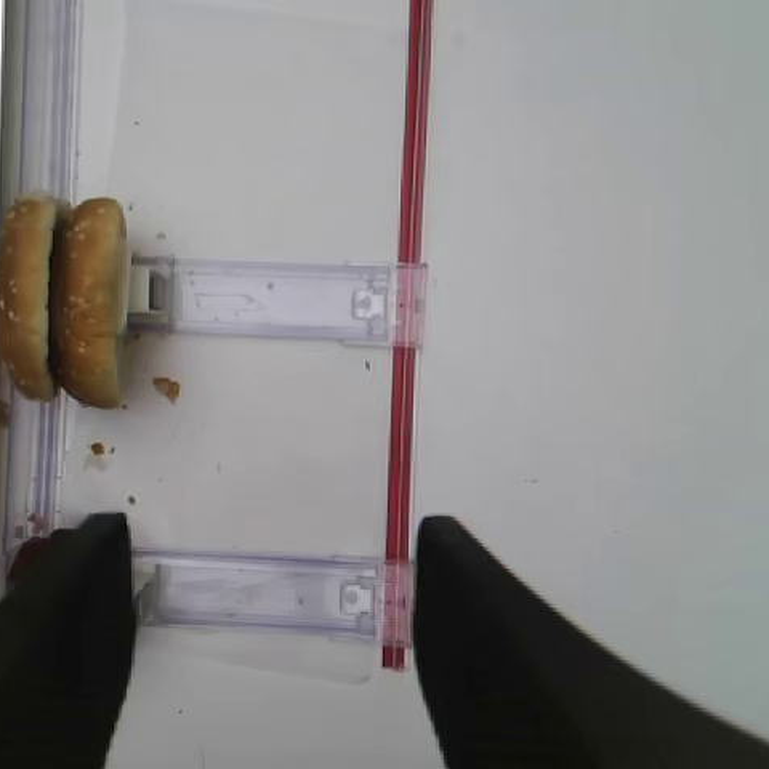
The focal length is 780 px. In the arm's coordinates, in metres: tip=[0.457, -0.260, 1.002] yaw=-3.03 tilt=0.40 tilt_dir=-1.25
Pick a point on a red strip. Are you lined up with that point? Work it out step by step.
Red strip: at (396, 537)
Spot straight below the gripper: (315, 437)
Error right in the picture ≈ 0.038 m
Error up in the picture ≈ -0.045 m
Picture right, in the arm's axes = (cos(yaw), sin(yaw)) = (cos(-3.03), sin(-3.03)) = (-0.994, -0.111)
Picture up, in the arm's axes = (-sin(yaw), cos(yaw)) = (0.111, -0.994)
Move = error right × picture right + error up × picture up = 0.038 × (-0.994, -0.111) + (-0.045) × (0.111, -0.994) = (-0.043, 0.041) m
New position = tip + move = (0.457, -0.260) + (-0.043, 0.041) = (0.414, -0.219) m
Distance to move = √((-0.043)² + 0.041²) = 0.059 m
Lined up (within 0.02 m)? 0.059 ≥ 0.02, so no
